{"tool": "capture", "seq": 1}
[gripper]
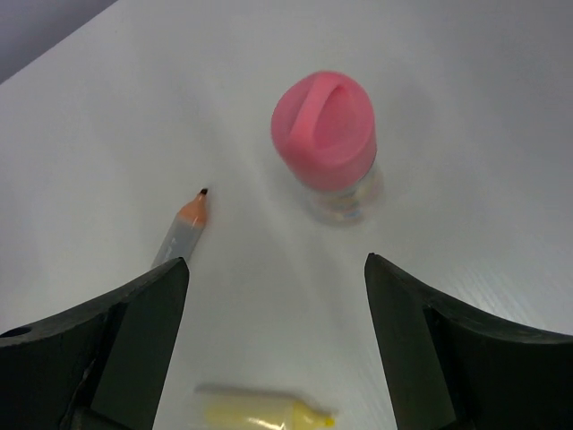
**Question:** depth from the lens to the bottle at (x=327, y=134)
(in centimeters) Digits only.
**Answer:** 12.8

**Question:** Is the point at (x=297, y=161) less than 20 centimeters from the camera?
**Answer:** yes

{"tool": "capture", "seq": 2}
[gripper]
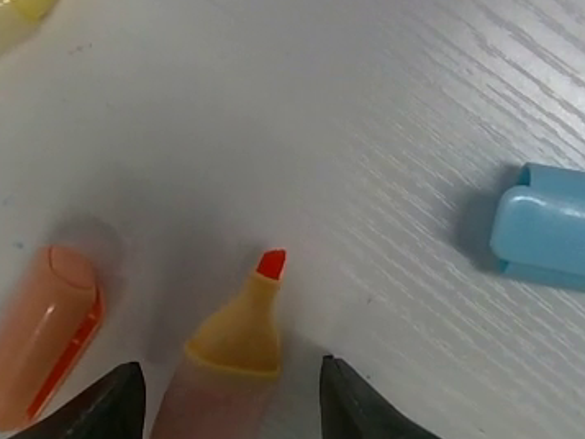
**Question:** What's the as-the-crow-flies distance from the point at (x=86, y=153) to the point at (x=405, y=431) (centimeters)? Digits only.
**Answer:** 9.3

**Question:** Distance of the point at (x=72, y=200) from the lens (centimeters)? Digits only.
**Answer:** 14.7

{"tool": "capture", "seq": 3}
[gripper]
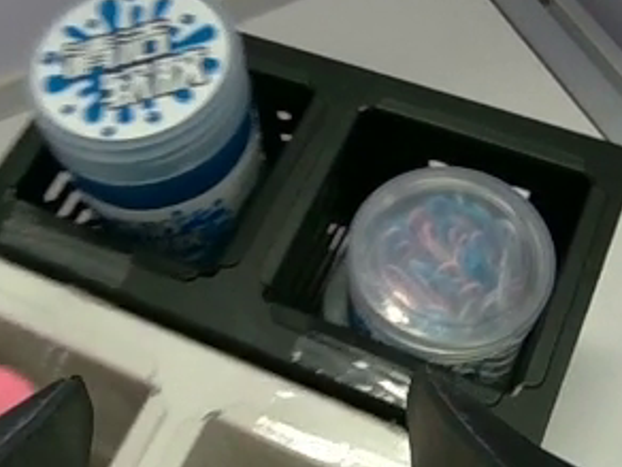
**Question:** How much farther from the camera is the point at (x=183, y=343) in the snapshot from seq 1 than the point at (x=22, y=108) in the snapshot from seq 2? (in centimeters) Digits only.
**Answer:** 11.5

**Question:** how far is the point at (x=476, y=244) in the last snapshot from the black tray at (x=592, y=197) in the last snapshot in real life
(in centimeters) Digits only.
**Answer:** 3.9

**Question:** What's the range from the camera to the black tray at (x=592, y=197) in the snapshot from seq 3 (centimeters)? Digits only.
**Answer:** 25.4

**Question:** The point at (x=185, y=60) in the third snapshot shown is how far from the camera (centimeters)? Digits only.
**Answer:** 24.3

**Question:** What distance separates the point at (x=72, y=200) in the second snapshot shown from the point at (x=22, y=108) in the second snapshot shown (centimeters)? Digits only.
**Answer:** 2.3

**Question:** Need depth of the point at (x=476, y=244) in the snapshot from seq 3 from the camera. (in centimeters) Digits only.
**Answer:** 24.6

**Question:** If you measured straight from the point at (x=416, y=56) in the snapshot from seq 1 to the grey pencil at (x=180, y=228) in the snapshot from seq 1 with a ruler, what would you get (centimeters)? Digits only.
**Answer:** 21.7

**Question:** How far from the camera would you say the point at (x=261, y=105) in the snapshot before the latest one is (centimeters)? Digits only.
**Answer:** 14.2

